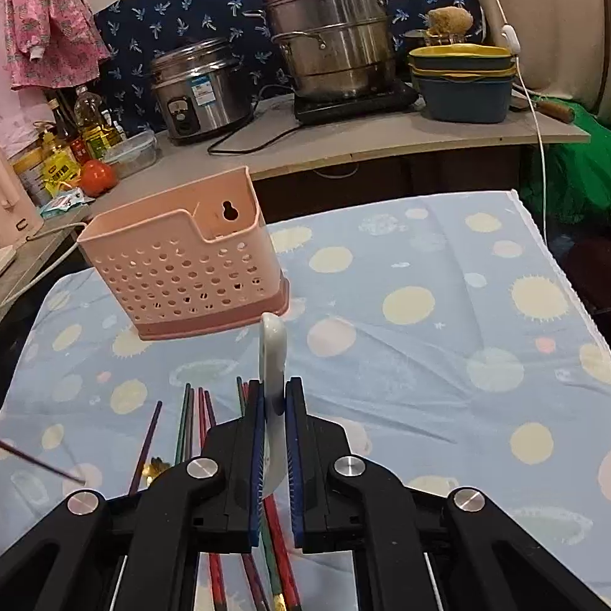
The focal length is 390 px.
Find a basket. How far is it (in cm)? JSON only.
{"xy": [188, 257], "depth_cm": 35.7}
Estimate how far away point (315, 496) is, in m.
0.07
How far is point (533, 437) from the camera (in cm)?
22.1
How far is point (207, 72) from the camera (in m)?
0.82
